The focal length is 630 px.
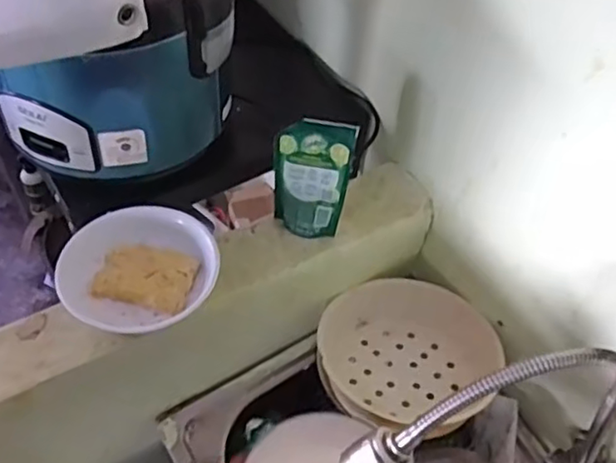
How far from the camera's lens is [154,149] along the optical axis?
27.83 inches

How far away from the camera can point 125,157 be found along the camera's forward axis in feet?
2.137

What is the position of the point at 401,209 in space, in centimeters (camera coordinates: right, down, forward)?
(11.6, -2.7, 78.0)

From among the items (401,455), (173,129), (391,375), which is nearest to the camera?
(401,455)

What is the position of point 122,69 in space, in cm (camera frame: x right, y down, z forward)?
(-19.6, -17.1, 66.5)

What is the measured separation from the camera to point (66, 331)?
648mm

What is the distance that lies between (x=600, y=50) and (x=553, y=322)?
31.0 centimetres

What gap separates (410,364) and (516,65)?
15.67 inches

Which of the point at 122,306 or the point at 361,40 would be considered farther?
the point at 361,40

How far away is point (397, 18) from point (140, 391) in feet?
1.791

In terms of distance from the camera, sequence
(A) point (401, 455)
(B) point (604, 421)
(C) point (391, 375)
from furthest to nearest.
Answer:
1. (C) point (391, 375)
2. (B) point (604, 421)
3. (A) point (401, 455)

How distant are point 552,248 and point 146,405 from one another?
20.55 inches

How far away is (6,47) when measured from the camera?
0.409 m

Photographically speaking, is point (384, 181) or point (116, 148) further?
point (384, 181)

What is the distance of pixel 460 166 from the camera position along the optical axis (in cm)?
73.4

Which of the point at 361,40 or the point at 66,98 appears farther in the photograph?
the point at 361,40

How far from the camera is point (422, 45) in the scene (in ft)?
2.306

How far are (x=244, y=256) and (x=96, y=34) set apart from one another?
346mm

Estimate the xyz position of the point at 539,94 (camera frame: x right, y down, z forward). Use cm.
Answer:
(21.4, -12.7, 58.4)

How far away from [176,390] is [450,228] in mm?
404

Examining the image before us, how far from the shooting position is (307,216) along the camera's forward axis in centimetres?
72.2

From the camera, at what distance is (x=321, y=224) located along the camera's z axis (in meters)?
0.727

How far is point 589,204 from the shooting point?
59.2 centimetres
